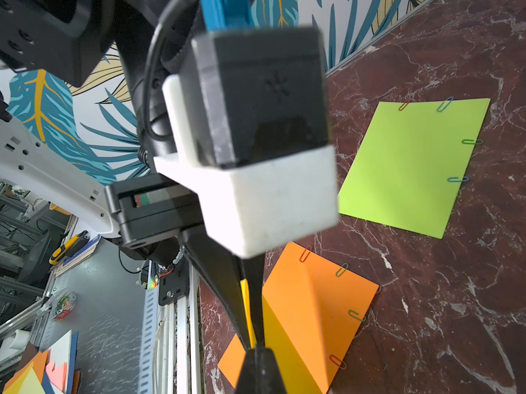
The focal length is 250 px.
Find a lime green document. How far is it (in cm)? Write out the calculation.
Location: (397, 191)
Endpoints: (363, 138), (465, 173)
Size in pixels = √((465 - 363)² + (173 - 138)²) = 108 px
True size ≈ 15.4 cm
Distance = focal length · true size / size in pixels = 250 · 15.4 / 108 = 35.6 cm
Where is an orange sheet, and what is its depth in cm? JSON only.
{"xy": [312, 298], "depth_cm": 35.4}
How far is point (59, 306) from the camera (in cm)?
66.5
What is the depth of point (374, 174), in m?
0.395
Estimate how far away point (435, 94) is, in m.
0.405
